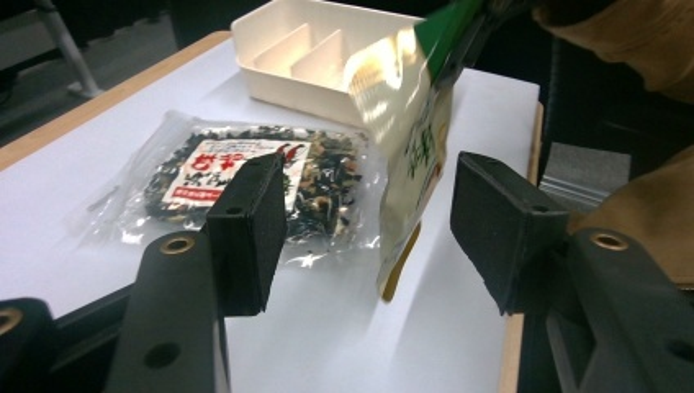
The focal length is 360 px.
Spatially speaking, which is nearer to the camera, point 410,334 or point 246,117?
point 410,334

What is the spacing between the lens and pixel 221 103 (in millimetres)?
467

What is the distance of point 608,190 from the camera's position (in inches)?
51.28

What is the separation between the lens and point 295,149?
14.39 inches

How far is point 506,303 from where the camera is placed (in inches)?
3.33

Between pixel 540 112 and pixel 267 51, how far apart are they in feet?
1.222

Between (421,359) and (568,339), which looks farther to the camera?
(421,359)

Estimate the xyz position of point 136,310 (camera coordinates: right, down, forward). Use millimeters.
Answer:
(-34, 18, 57)

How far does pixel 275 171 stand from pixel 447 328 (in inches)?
8.58

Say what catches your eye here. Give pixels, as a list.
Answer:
- pouch (414,148)

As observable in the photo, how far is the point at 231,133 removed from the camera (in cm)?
39.9

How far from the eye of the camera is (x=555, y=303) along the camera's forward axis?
3.05 inches

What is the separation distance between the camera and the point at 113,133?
1.377 feet

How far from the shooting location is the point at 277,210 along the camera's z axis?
0.099 m

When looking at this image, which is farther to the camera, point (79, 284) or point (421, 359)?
point (79, 284)

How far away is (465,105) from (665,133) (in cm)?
23.8

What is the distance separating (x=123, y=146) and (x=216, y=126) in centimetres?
10.7

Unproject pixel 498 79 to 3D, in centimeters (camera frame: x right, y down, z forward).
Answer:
(22.6, -17.5, 52.7)
